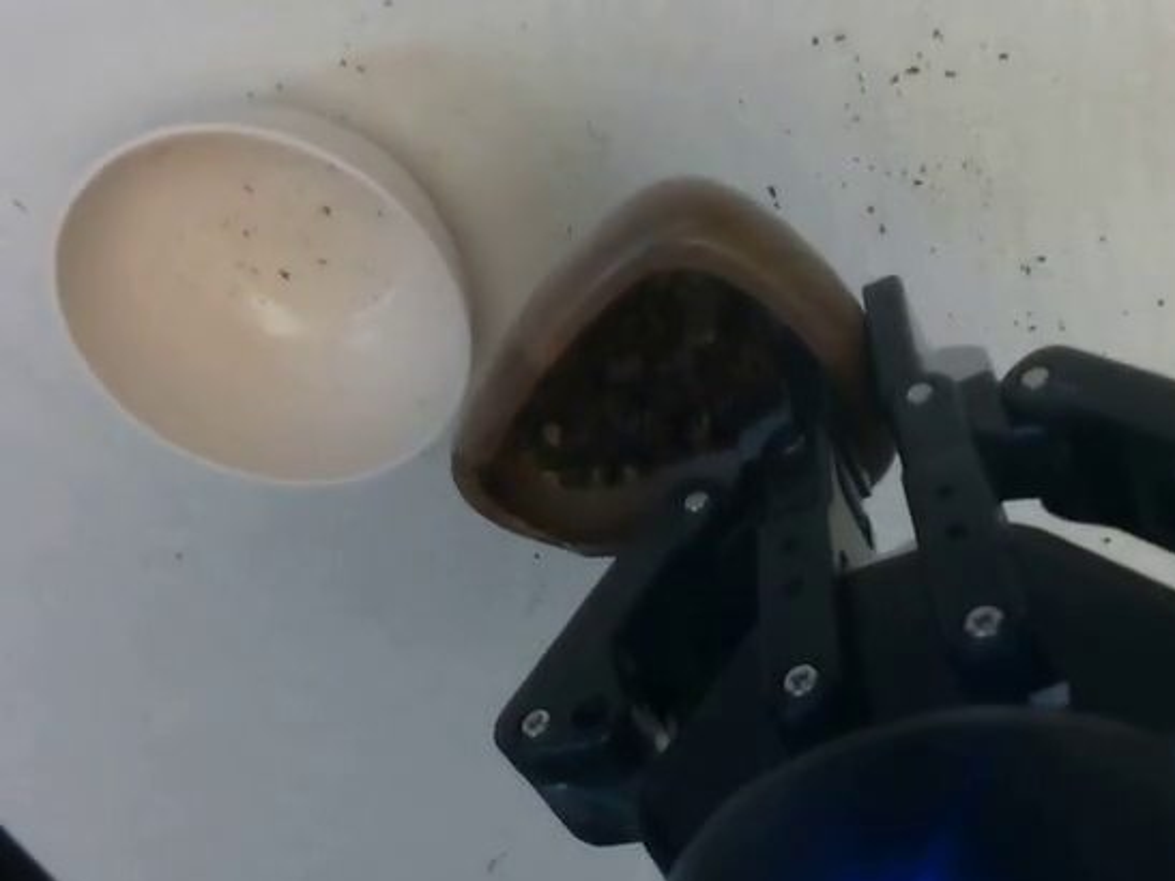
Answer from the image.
**Tell me how wide the bowl is.**
11.9 centimetres.

**How far from the camera would you say the bowl is?**
43.4 centimetres.

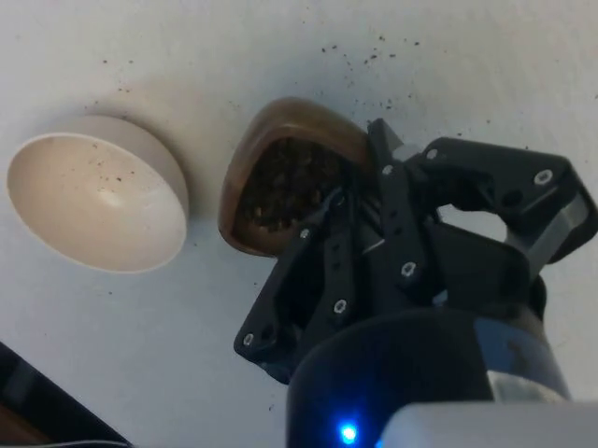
**Tell me how wide the white bowl is.**
11.6 centimetres.

**How far from the camera would you say the white bowl is?**
42.9 centimetres.

